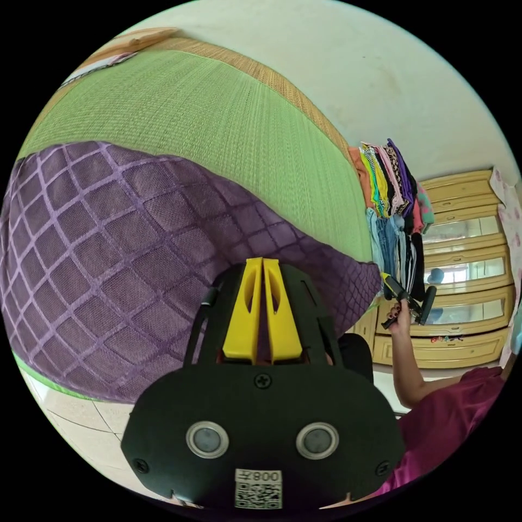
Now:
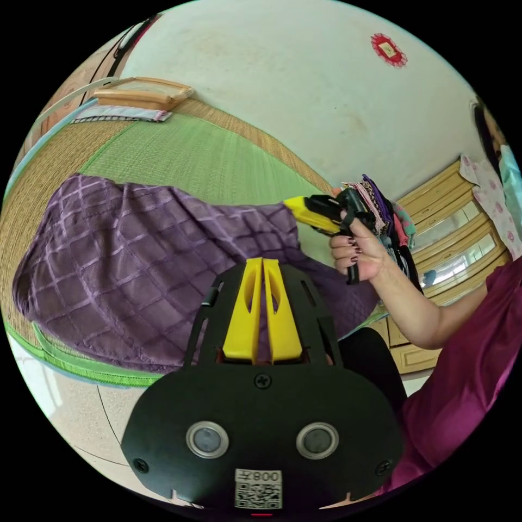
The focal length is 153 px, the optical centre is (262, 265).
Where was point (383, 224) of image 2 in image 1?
[401, 202]
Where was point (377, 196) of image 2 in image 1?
[401, 168]
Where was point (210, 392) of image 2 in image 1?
on the gripper
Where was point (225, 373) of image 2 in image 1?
on the gripper
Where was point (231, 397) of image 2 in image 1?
on the gripper
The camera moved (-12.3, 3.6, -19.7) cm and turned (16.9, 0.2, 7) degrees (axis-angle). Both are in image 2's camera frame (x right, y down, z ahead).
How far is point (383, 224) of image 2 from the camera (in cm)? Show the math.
Match in image 1: (401, 202)
Lens distortion: too large to triangulate
Estimated depth ≈ 107.8 cm
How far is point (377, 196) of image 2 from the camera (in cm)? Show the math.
Match in image 1: (401, 168)
Lens distortion: too large to triangulate
Estimated depth ≈ 109.0 cm
